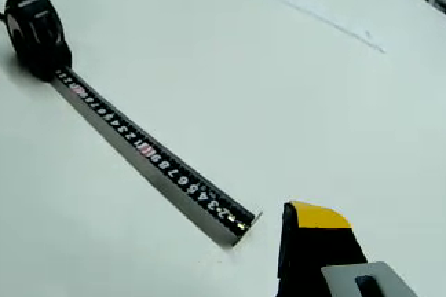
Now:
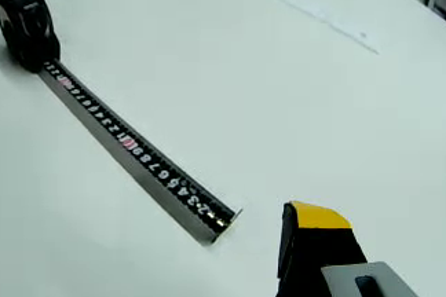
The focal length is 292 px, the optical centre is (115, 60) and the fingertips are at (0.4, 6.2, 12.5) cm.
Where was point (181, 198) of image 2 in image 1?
[200, 203]
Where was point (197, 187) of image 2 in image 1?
[217, 192]
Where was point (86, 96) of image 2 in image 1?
[100, 104]
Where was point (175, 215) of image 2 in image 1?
[195, 219]
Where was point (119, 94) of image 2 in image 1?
[130, 98]
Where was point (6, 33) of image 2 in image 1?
[15, 42]
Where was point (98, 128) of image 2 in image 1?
[114, 136]
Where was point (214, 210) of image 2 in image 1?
[234, 214]
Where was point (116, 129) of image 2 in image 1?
[132, 137]
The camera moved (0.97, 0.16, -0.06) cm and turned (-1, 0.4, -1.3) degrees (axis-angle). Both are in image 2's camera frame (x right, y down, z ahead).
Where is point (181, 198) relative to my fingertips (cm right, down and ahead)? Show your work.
Same point in image 1: (200, 203)
Lens distortion: too large to triangulate
Estimated depth: about 18.4 cm
Right of the camera: about 4.6 cm
Down from the camera: about 9.6 cm
From the fingertips = (right, down, depth) - fingertips = (4.6, 9.6, 18.4) - (0.4, 6.2, 12.5) = (4.2, 3.4, 5.9) cm
Between the fingers? no
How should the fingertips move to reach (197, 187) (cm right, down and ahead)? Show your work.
Same point in image 1: (217, 192)
Lens distortion: too large to triangulate
Estimated depth: about 18.9 cm
Right of the camera: about 5.9 cm
Down from the camera: about 9.1 cm
From the fingertips = (right, down, depth) - fingertips = (5.9, 9.1, 18.9) - (0.4, 6.2, 12.5) = (5.5, 2.9, 6.4) cm
Between the fingers? no
